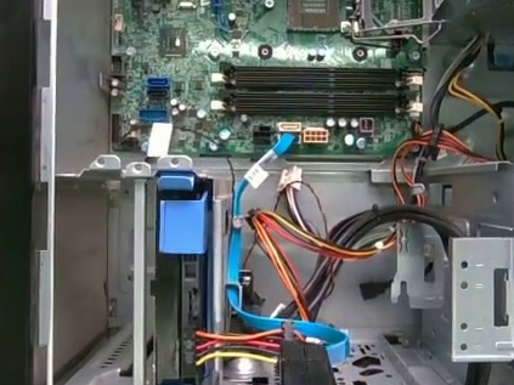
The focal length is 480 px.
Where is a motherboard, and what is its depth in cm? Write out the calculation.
Pixel: (272, 1)
Edges: (113, 20), (430, 20)
Span in pixels = 430 − 113 = 317 px
Real span ≈ 24.5 cm
Depth = focal length × real span / span in pixels = 480 × 24.5 / 317 = 37.1 cm
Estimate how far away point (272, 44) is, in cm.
38.3
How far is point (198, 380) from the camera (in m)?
0.24
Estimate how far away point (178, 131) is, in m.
0.38
